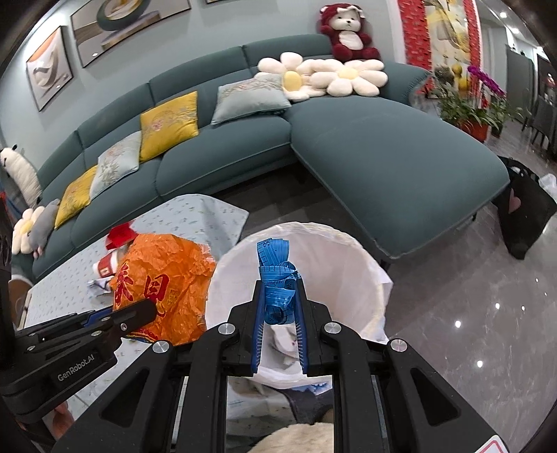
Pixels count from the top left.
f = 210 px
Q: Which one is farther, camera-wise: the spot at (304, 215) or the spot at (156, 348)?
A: The spot at (304, 215).
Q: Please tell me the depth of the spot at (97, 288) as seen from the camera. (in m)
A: 0.384 m.
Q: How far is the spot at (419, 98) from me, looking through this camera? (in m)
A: 1.278 m.
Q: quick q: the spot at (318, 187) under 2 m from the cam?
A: Yes.
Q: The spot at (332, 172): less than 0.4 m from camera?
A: No.
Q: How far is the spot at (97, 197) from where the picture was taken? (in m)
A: 0.923 m.
